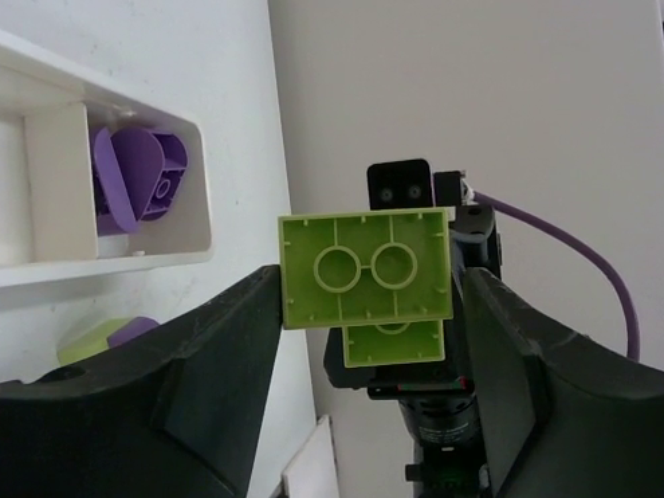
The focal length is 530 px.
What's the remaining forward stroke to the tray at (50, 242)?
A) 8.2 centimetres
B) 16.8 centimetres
A
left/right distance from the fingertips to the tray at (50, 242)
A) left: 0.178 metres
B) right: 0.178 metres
A
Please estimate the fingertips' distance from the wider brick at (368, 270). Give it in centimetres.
0.4 centimetres
